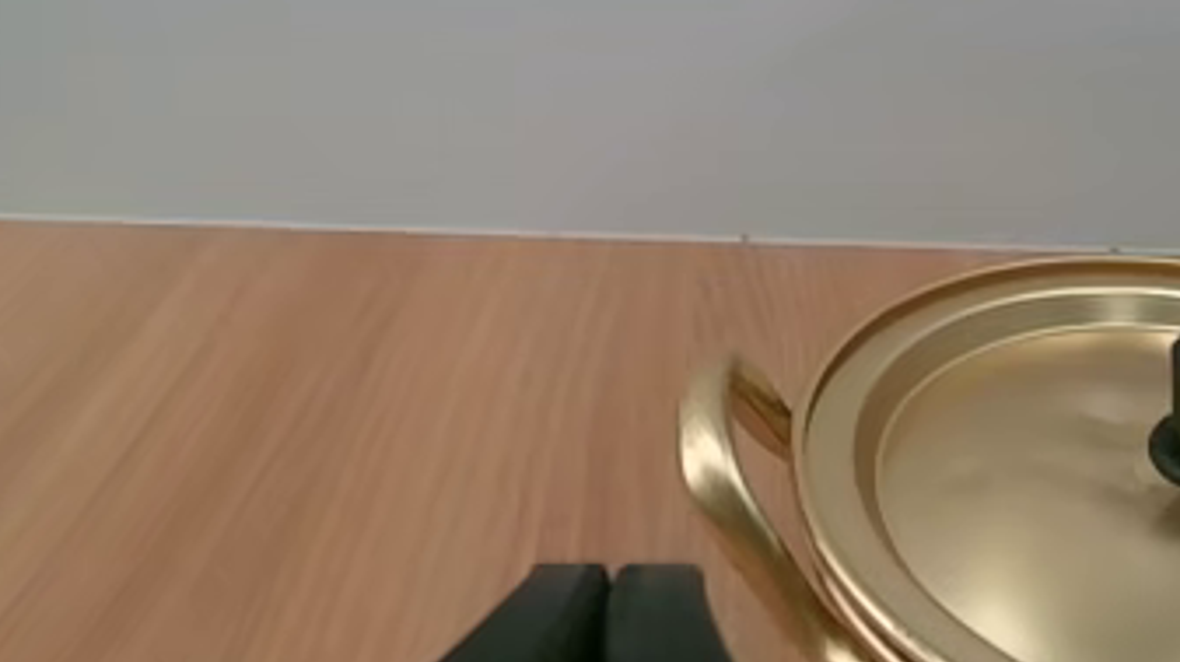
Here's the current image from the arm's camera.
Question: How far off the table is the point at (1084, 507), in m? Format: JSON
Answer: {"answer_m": 0.073}

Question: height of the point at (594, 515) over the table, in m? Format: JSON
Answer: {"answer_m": 0.000}

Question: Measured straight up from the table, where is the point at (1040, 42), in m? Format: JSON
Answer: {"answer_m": 0.080}

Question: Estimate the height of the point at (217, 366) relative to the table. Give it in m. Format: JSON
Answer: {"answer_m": 0.000}

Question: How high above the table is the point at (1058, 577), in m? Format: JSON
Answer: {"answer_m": 0.070}

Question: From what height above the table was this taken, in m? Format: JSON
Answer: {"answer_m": 0.240}

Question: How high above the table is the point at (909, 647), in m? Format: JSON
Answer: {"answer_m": 0.069}

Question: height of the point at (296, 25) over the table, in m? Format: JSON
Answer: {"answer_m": 0.079}

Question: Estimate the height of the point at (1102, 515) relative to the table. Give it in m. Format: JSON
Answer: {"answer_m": 0.073}

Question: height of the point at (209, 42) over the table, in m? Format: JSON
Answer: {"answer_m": 0.071}

